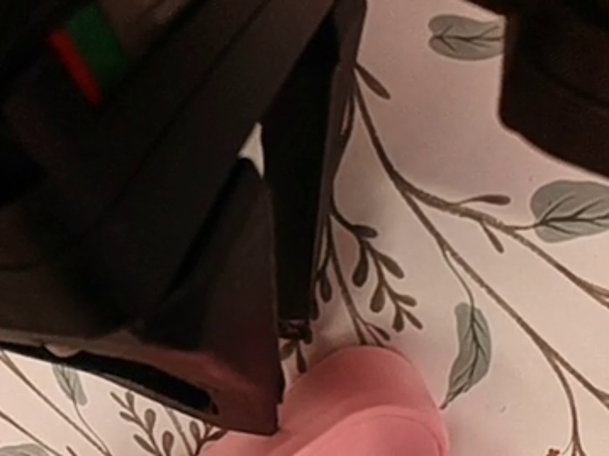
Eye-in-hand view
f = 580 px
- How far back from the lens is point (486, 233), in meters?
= 0.125
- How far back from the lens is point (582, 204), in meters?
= 0.120
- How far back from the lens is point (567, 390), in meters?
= 0.128
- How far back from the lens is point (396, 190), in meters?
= 0.126
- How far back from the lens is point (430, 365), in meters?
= 0.132
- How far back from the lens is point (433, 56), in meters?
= 0.120
